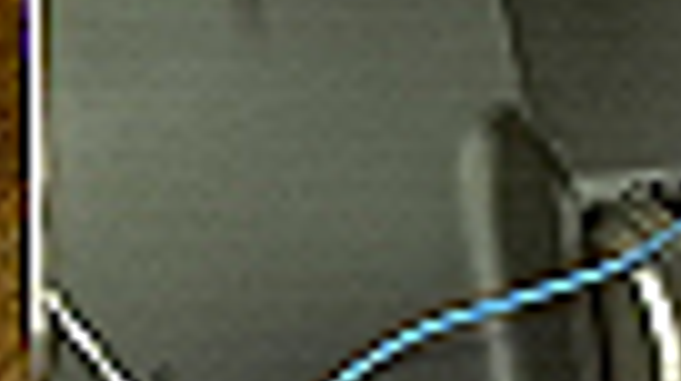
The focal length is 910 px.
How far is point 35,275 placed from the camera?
1.334 feet

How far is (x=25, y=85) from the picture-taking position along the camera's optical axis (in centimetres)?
42.1

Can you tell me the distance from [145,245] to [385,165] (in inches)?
4.35

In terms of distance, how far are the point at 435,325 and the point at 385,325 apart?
25mm

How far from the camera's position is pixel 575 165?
1.526 feet

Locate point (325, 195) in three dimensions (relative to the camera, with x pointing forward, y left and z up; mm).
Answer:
(422, 6, -2)

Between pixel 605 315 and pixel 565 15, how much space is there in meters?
0.20

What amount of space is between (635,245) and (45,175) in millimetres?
251

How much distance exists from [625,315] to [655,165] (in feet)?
0.48

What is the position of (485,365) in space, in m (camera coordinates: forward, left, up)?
(0.408, -0.065, -0.077)

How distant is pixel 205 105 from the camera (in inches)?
16.71

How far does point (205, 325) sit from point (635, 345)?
18.1 cm

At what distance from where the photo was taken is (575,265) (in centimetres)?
38.4

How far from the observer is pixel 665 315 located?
0.34 metres

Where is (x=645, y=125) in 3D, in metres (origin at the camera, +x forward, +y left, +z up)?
(0.481, -0.168, 0.035)

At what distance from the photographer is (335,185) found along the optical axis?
0.42 metres

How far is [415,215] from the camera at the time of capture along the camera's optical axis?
0.42 metres

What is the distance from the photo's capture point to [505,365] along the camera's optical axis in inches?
16.00
